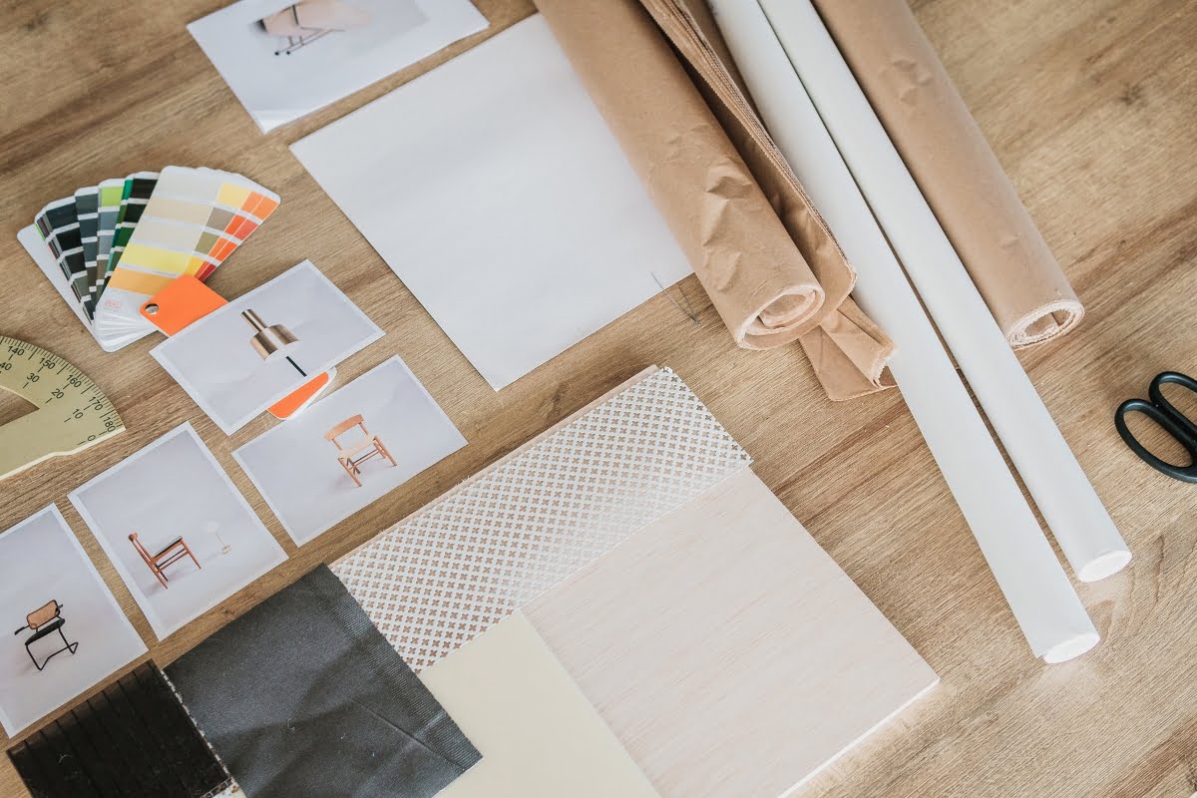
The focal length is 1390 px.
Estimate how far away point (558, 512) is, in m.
0.986
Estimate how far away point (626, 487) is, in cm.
99.7
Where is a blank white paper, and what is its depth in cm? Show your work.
Pixel: (499, 201)
Edges: (384, 97), (624, 312)
Size in pixels = √((624 − 384)² + (312 − 97)²) = 322 px
Physical size ≈ 26.1 cm
Distance from the camera = focal length × physical size / size in pixels = 1390 × 26.1 / 322 = 112.7 cm
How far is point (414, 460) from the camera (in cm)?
102.5
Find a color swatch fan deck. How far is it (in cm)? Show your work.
Pixel: (142, 240)
Edges: (50, 279), (268, 191)
Size in pixels = √((268 − 50)² + (279 − 191)²) = 235 px
Physical size ≈ 18.3 cm
Distance from the camera = focal length × physical size / size in pixels = 1390 × 18.3 / 235 = 108.2 cm
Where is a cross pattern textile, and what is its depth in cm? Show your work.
Pixel: (538, 516)
Edges: (372, 616), (710, 415)
Size in pixels = √((710 − 372)² + (616 − 415)²) = 393 px
Physical size ≈ 27.9 cm
Distance from the camera = focal length × physical size / size in pixels = 1390 × 27.9 / 393 = 98.7 cm
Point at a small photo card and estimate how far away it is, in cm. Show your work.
Pixel: (264, 345)
Edges: (179, 383), (353, 304)
Size in pixels = √((353 − 179)² + (383 − 304)²) = 191 px
Physical size ≈ 14.5 cm
Distance from the camera = focal length × physical size / size in pixels = 1390 × 14.5 / 191 = 105.5 cm
